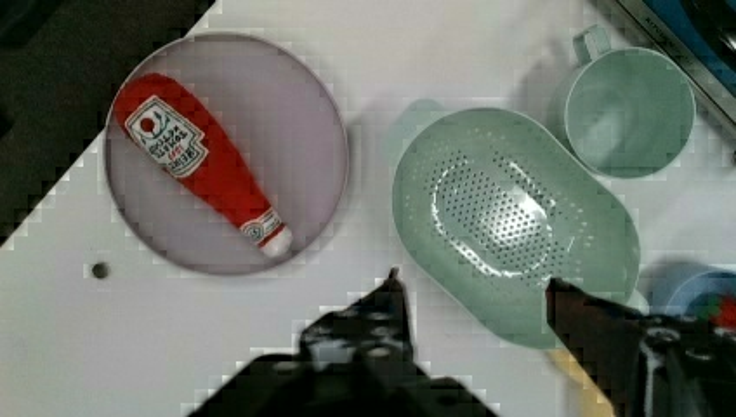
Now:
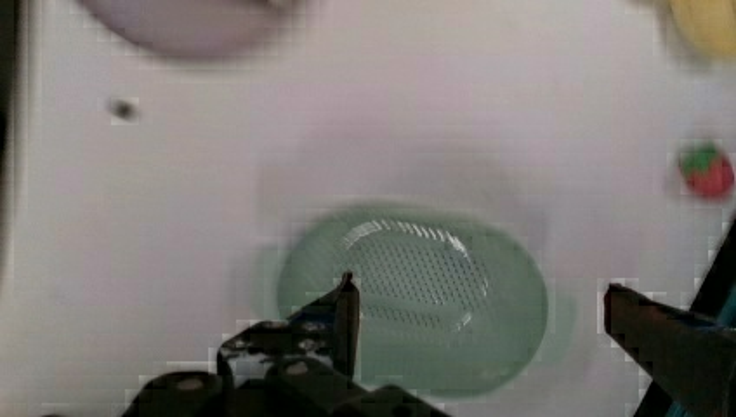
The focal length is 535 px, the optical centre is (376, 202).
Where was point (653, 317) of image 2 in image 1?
on the gripper
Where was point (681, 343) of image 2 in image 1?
on the gripper
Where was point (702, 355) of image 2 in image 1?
on the gripper
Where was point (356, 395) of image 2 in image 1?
on the gripper
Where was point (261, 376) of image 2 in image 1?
on the gripper
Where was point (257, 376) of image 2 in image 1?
on the gripper
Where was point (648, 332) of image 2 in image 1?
on the gripper
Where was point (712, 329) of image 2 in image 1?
on the gripper
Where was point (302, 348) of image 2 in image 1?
on the gripper
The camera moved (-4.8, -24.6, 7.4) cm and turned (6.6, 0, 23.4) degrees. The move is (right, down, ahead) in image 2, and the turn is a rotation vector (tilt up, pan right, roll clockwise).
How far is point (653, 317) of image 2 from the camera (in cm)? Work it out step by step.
Match in image 1: it moves with the camera, so can't triangulate
Depth ≈ 14.6 cm
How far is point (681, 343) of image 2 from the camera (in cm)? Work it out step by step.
Match in image 1: it moves with the camera, so can't triangulate
Depth ≈ 13.2 cm
